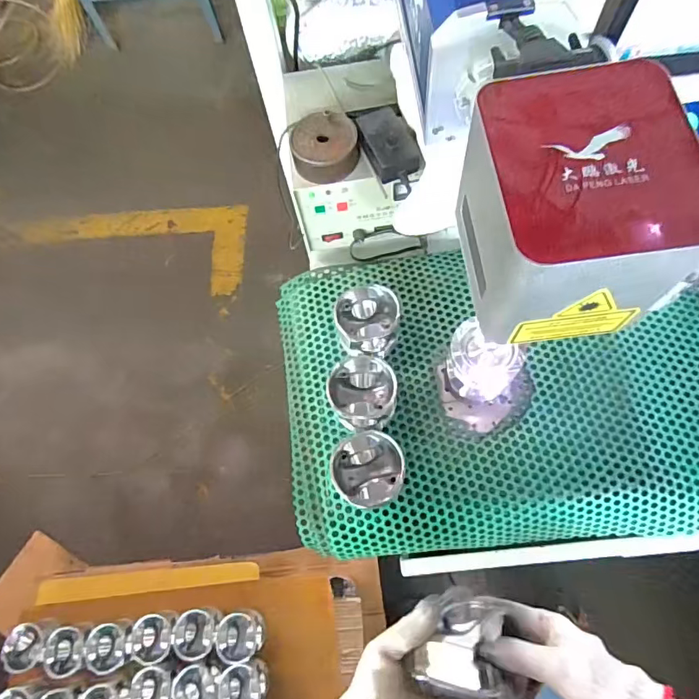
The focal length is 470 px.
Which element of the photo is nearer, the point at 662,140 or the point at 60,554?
the point at 662,140

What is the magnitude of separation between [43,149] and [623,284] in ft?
7.44

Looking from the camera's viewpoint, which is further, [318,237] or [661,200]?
[318,237]

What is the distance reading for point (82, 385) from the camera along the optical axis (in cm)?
145.2

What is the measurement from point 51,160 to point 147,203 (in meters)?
0.39

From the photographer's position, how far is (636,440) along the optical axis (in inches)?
21.92

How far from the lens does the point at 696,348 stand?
0.59 m

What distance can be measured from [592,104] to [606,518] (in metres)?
0.48

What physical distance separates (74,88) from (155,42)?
14.55 inches

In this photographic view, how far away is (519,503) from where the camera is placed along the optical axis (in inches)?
21.49

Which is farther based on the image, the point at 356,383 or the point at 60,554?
the point at 60,554

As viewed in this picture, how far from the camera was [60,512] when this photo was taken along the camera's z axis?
1.34m

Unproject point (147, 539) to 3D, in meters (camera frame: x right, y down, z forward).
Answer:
(-0.556, 0.522, 1.302)

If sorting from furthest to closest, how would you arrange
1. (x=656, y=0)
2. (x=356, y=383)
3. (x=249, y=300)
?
(x=249, y=300) → (x=656, y=0) → (x=356, y=383)

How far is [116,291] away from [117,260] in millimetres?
97

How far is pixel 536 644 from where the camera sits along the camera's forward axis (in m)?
0.39

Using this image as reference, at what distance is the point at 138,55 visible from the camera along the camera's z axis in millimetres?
1864

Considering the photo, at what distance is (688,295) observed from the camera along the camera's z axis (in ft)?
2.04

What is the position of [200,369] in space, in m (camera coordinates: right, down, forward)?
(-0.458, 0.062, 1.450)

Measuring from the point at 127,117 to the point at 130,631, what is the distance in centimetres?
186.2

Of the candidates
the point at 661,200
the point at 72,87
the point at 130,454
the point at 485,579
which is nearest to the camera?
the point at 661,200

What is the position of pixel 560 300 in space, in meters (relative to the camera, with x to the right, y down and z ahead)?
(0.112, -0.026, 0.252)

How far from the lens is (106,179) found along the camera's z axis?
196.1 cm
